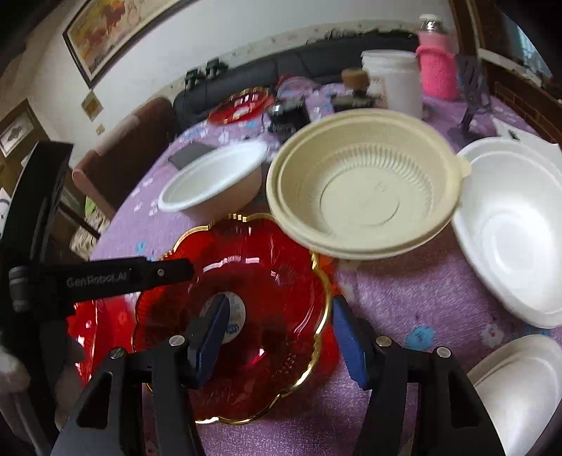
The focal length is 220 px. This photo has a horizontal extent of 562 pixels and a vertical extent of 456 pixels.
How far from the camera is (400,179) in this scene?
0.164 meters

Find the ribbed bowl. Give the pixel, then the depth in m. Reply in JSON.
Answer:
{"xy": [365, 182], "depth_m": 0.180}

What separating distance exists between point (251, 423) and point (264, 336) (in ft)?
0.212

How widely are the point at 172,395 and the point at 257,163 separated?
0.569ft

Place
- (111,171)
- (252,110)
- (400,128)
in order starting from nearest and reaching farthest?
1. (400,128)
2. (252,110)
3. (111,171)

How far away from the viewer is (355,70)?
18.3cm

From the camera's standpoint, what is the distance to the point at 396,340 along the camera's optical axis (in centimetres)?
10.8

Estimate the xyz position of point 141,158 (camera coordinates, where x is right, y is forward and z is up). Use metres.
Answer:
(-0.918, 1.164, 0.569)

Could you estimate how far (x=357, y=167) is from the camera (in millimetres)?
191

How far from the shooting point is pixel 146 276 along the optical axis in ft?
0.325

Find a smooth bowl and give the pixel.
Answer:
(214,182)

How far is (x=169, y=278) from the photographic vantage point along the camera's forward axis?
0.141 m

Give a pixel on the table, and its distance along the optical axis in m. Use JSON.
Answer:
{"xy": [404, 291], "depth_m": 0.124}

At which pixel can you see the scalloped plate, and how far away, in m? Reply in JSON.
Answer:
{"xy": [246, 281], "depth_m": 0.167}

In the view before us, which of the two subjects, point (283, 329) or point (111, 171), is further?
point (111, 171)

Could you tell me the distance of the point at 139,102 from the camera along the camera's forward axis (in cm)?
134.5

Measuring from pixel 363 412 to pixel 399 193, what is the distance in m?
0.166

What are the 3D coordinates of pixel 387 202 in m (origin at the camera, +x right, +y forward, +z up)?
(0.092, 0.161, 0.033)

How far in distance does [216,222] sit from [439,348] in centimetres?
18.6

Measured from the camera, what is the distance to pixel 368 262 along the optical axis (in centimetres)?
14.5

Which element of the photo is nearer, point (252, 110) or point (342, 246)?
point (342, 246)
